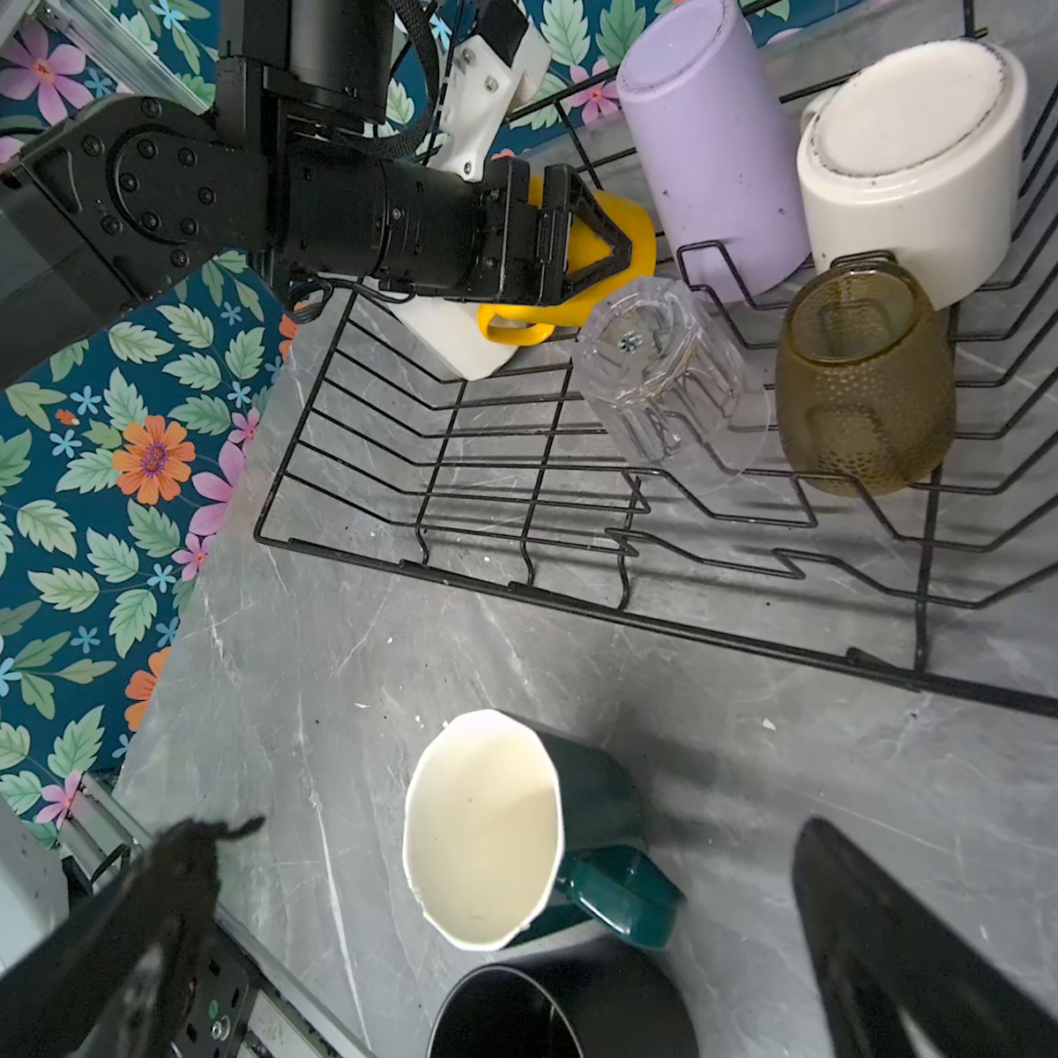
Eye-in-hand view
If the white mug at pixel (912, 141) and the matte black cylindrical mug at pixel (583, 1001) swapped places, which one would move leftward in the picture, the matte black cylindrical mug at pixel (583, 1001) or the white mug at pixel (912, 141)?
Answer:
the white mug
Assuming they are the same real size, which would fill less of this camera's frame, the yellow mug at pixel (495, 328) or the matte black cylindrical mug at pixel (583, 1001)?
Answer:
the yellow mug
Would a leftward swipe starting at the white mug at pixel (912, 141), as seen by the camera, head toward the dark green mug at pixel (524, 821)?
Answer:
yes
